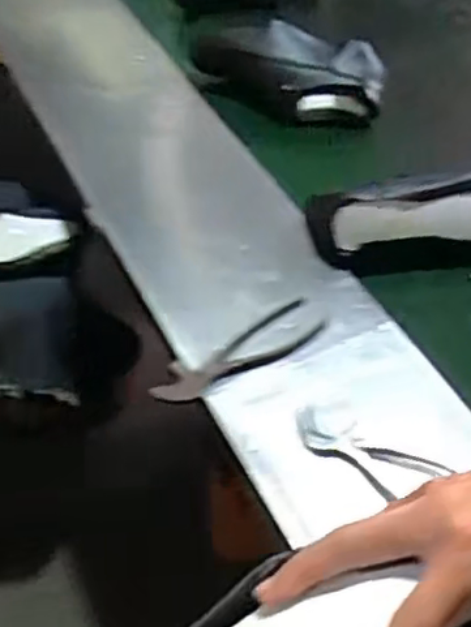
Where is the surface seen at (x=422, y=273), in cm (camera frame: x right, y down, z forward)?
(22.3, -4.8, 97.5)

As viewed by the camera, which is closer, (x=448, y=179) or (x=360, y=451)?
(x=360, y=451)

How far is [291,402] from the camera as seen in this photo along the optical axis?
2.644 ft

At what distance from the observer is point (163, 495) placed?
145.0 centimetres

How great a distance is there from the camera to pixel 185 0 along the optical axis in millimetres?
1324

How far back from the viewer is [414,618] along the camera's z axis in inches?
14.48

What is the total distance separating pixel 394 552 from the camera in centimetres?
41.5

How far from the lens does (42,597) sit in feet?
4.51

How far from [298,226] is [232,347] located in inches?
9.08

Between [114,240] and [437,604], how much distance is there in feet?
2.26

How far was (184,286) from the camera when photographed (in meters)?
0.91

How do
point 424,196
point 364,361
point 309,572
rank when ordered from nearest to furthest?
point 309,572
point 364,361
point 424,196

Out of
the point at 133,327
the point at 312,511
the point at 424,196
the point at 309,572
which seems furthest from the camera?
the point at 133,327

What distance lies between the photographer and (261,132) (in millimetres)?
1190

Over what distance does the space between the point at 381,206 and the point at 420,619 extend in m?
0.61

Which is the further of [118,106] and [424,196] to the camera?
[118,106]

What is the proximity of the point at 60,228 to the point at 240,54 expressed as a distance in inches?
13.90

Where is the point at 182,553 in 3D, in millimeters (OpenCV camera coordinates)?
(-96, 430, 1469)

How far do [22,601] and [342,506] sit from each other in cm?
82.3

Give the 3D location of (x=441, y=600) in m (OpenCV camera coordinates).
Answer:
(0.092, 0.129, 0.368)

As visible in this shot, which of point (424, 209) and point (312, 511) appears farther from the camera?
point (424, 209)

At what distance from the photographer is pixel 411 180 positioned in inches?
36.50

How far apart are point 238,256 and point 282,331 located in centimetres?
12.6
